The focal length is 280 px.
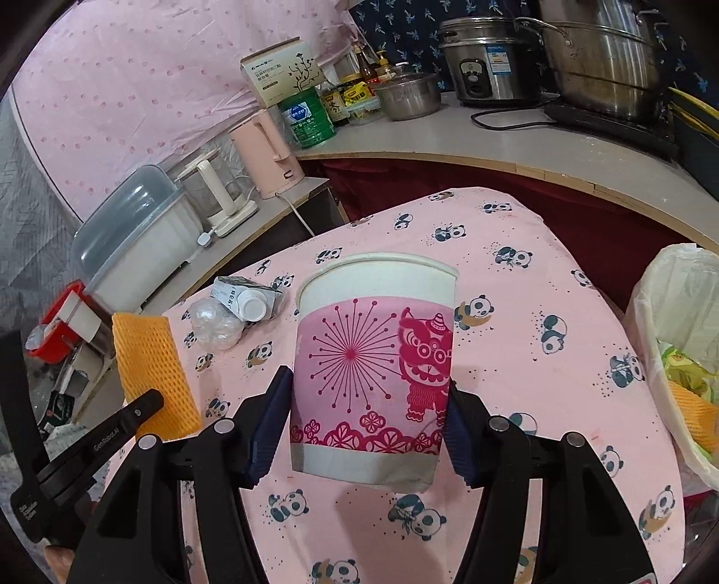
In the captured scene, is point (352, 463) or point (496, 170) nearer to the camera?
point (352, 463)

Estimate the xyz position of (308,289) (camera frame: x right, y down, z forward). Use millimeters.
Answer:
(-23, -5, 120)

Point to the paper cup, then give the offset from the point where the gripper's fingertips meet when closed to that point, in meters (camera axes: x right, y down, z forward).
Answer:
(375, 373), offset (0.004, -0.013, -0.038)

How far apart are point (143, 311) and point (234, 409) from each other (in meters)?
0.595

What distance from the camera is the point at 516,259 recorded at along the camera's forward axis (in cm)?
23.3

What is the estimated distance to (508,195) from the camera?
311 millimetres

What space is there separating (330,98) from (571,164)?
33.53 inches

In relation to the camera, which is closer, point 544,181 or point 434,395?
point 434,395

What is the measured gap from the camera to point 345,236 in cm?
37.4

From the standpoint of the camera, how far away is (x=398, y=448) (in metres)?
0.084

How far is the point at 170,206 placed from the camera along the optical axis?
547 millimetres

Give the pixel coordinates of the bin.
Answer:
(647, 324)

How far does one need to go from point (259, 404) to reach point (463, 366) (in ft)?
0.510

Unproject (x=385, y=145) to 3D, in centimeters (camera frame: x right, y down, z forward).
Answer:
(5.1, -32.8, 51.6)

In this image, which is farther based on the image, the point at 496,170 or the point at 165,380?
the point at 496,170

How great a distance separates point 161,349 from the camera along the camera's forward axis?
0.215 meters

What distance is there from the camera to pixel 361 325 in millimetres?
98

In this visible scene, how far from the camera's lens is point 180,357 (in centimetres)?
34.9

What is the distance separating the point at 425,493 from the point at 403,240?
0.262 metres
